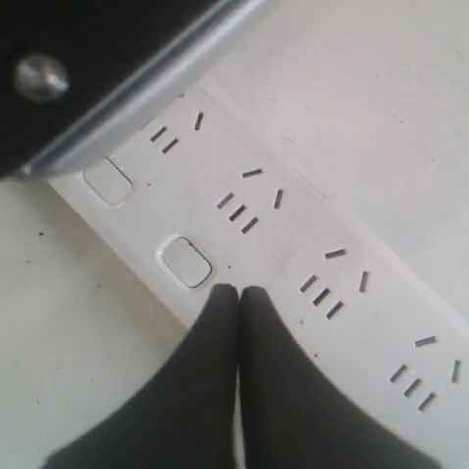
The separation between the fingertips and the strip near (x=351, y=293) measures 77 millimetres.
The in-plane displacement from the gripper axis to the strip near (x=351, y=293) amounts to 43 millimetres to the right and 21 millimetres down.
